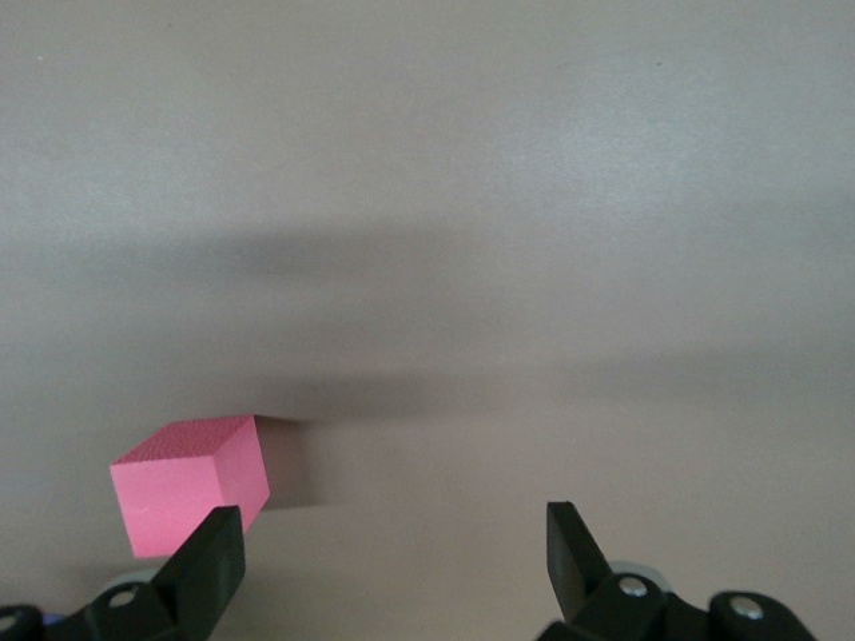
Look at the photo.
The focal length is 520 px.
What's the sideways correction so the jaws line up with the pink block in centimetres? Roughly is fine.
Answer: 12 centimetres to the left
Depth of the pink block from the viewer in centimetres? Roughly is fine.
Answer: 28 centimetres
